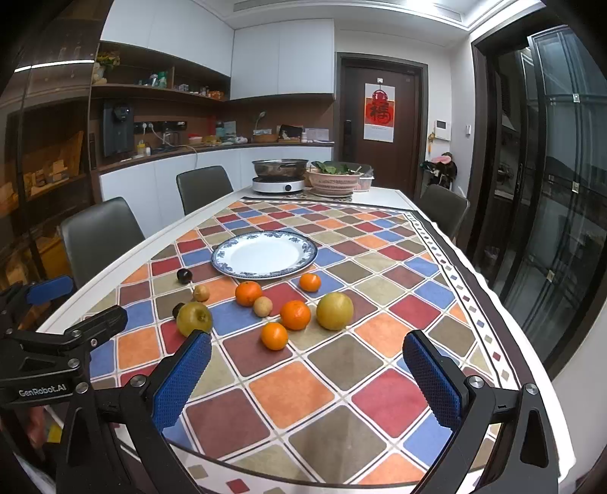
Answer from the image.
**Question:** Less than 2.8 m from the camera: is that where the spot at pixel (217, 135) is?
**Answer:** yes

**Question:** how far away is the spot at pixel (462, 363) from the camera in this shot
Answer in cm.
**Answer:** around 23.5 cm

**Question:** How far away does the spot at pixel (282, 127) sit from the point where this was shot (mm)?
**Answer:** around 2115 mm

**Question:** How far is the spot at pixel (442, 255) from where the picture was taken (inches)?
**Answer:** around 20.3 in

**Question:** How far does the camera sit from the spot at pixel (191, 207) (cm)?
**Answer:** around 97.3 cm

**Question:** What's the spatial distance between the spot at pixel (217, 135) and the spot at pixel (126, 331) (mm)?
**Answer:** around 2541 mm

